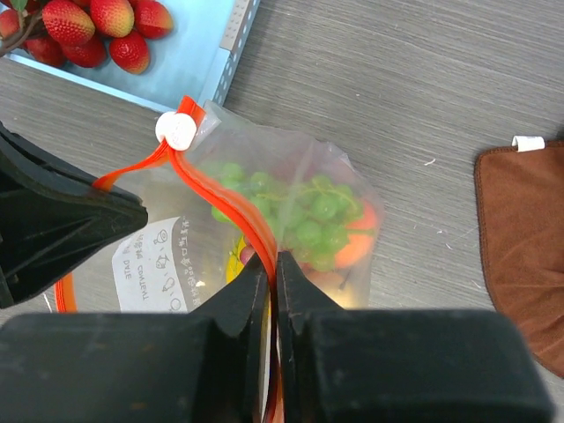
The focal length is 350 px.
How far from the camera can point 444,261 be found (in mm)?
358

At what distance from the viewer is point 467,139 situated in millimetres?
353

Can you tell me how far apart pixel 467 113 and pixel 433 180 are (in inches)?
3.02

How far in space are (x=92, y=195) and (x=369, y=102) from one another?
28.9 centimetres

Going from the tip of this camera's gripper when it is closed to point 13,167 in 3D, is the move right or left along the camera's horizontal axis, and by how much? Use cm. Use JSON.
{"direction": "left", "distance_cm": 8.9}

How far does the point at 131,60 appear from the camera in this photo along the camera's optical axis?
339 mm

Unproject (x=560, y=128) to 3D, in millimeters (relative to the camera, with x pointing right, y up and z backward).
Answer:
(287, 89, -347)

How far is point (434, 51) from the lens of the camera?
35.3 cm

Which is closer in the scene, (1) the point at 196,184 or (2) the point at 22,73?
(1) the point at 196,184

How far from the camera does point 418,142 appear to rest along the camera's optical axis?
356 millimetres

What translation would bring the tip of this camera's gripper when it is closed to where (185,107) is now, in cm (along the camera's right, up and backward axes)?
(-3.8, 6.6, -0.3)

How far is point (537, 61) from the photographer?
347 millimetres

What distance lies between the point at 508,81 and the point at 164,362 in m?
0.429

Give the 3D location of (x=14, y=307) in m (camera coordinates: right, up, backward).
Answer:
(-0.296, -0.104, -0.386)

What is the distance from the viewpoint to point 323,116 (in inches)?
14.21

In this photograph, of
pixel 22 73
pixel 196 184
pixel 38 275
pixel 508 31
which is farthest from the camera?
pixel 22 73

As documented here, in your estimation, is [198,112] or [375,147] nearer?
[198,112]

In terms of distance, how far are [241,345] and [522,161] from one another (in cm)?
38.8

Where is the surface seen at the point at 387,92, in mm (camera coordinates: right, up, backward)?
(114, 127, -357)

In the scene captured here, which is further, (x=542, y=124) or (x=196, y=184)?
(x=542, y=124)

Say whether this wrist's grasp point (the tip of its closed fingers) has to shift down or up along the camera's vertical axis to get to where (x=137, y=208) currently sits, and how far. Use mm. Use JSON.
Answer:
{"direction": "up", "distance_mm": 22}

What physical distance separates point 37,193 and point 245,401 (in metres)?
0.121

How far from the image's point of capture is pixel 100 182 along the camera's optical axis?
175 millimetres

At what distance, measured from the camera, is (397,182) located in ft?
1.177

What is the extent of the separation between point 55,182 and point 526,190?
40.2 centimetres

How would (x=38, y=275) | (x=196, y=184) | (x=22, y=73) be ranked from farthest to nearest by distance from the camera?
(x=22, y=73) → (x=38, y=275) → (x=196, y=184)

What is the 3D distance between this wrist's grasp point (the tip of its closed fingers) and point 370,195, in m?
0.232
